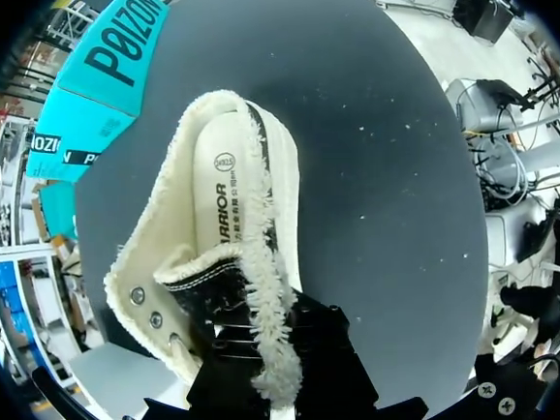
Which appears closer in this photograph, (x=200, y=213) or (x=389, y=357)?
(x=200, y=213)

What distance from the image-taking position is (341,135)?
0.156m

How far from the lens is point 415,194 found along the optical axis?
139mm

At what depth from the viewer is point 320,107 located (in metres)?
0.161

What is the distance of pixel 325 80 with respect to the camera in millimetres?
161

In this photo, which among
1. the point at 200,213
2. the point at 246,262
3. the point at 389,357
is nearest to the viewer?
the point at 246,262

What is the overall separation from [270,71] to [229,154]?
0.128m

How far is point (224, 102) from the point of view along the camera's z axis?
0.372ft

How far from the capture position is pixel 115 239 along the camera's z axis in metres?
0.231

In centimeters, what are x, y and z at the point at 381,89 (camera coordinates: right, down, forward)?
(9.2, -11.2, 14.7)

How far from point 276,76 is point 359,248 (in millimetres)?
177

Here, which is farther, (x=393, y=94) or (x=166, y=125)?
(x=166, y=125)

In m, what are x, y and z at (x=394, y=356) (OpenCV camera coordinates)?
(0.109, 0.137, 0.133)

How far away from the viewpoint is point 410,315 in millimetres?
133

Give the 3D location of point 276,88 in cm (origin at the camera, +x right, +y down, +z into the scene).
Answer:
(-0.3, -11.7, 17.3)

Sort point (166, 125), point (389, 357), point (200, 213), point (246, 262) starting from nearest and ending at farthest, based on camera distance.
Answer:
point (246, 262)
point (200, 213)
point (389, 357)
point (166, 125)

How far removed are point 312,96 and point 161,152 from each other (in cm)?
17.8

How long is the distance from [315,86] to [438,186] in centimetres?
14.0

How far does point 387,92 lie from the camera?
0.478 ft

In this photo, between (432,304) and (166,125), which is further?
(166,125)

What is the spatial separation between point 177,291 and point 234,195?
0.195 ft

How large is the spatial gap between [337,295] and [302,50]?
24.0 centimetres

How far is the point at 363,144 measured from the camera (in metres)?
0.151
